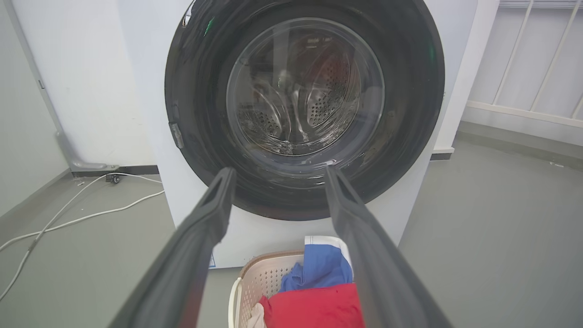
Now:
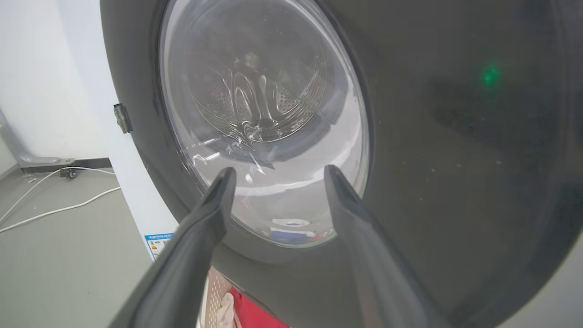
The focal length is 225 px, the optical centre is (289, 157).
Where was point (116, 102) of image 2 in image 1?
[168, 120]
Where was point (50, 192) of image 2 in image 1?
[97, 196]
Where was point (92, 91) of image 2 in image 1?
[148, 107]
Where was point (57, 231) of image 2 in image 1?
[101, 232]
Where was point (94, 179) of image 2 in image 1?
[135, 184]
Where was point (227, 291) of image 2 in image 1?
[258, 301]
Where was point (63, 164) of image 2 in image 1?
[109, 170]
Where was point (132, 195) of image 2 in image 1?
[175, 202]
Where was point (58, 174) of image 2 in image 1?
[104, 179]
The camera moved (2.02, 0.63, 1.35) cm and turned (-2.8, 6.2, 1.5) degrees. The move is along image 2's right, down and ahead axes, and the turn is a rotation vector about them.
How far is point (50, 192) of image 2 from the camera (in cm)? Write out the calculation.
Match in image 1: (97, 196)
Lens distortion: too large to triangulate
Depth by eye ≈ 84.9 cm
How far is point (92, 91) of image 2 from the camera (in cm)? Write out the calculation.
Match in image 1: (148, 107)
Lens distortion: too large to triangulate
Depth by eye ≈ 34.4 cm
